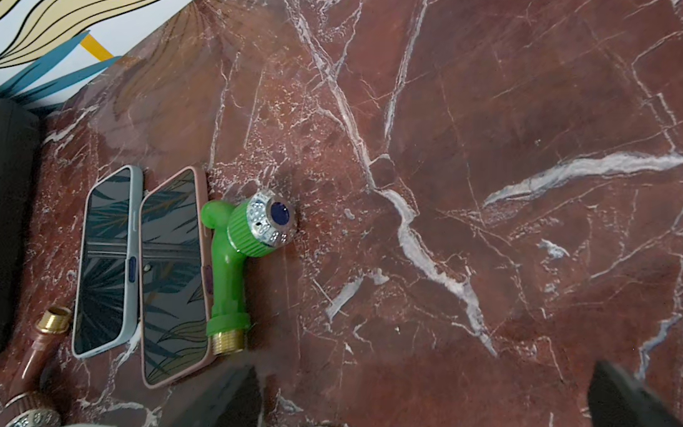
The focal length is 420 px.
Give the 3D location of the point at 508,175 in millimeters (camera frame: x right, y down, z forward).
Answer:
(97, -20, 229)

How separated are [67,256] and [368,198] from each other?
1.198ft

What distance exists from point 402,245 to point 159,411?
23.0 cm

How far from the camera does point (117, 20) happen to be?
0.513 metres

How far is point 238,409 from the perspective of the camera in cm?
9.9

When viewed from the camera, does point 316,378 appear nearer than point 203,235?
Yes

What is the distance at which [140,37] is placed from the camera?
54.1 centimetres

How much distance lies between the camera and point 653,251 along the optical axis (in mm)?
180

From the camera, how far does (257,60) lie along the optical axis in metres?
0.386

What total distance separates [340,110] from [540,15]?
15.5cm

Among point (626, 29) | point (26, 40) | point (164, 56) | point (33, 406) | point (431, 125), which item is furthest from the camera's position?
point (26, 40)

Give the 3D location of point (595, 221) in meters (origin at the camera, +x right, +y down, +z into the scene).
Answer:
(0.130, 0.005, 0.197)

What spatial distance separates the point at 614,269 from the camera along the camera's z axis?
0.190 meters

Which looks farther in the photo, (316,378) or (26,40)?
(26,40)

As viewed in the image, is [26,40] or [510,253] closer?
[510,253]

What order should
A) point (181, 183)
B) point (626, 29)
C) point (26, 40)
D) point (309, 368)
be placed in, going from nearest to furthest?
point (626, 29) < point (309, 368) < point (181, 183) < point (26, 40)

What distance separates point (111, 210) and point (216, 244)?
17.3 centimetres

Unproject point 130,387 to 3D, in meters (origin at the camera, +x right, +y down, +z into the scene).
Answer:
(-0.161, 0.125, 0.396)

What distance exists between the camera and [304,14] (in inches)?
14.24

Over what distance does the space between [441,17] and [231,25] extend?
23.3cm

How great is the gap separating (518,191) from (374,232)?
0.316ft

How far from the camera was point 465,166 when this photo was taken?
247mm

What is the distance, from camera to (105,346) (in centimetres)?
41.1
